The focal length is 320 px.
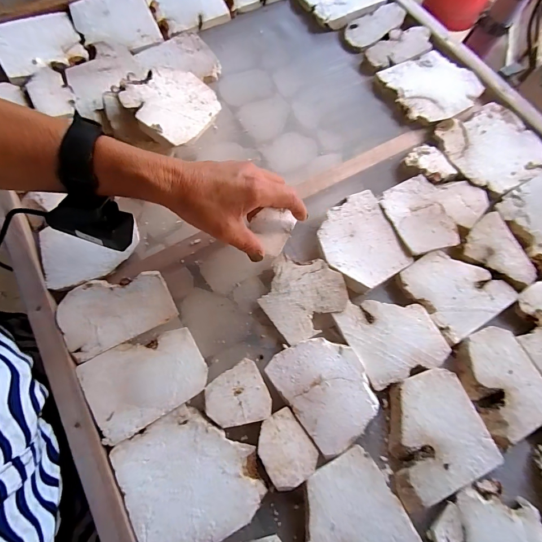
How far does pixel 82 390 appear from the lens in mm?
292

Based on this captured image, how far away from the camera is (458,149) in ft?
1.405

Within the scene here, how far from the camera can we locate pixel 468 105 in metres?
0.452

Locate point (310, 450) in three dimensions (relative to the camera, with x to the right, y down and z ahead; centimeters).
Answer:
(3.6, 17.0, 30.5)

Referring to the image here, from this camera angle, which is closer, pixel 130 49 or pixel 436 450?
pixel 436 450

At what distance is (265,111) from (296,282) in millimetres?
316

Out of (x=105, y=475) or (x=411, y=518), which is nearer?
(x=105, y=475)

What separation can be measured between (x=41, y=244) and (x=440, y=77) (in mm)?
568

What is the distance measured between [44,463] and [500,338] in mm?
454

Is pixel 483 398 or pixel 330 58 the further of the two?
pixel 330 58

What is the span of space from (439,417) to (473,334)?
0.323 feet

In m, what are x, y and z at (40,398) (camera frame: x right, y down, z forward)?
(-0.183, 0.101, 0.241)

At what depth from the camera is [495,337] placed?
35.9cm

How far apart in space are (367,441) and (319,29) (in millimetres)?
592

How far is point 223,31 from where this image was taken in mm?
519

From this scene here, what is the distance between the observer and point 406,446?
31.3 cm

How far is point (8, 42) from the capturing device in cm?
45.4

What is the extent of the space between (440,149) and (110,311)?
1.464 feet

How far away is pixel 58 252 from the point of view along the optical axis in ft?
1.133

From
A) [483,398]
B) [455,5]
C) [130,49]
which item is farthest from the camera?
[455,5]

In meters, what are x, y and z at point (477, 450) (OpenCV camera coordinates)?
(0.194, 0.171, 0.315)

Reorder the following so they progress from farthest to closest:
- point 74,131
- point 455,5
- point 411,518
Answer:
point 455,5
point 411,518
point 74,131

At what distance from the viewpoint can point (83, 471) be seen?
27.0 cm
